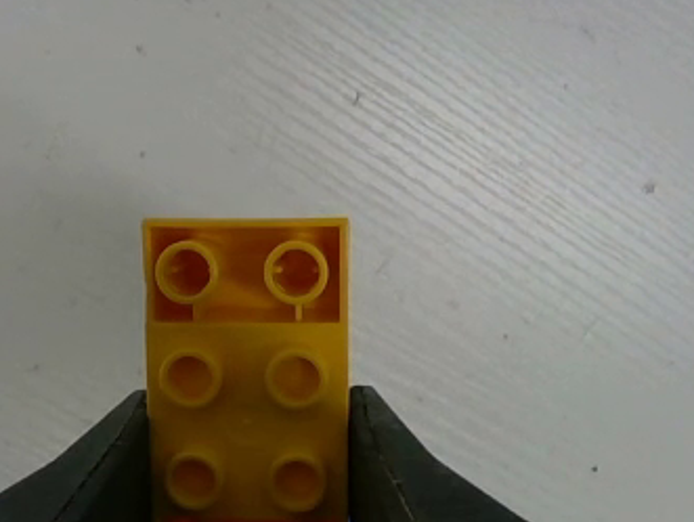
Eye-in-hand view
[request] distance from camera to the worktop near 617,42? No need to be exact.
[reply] 24 centimeters.
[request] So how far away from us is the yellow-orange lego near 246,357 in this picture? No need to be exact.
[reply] 13 centimeters.
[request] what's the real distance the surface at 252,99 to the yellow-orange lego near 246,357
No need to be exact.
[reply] 12 centimeters.
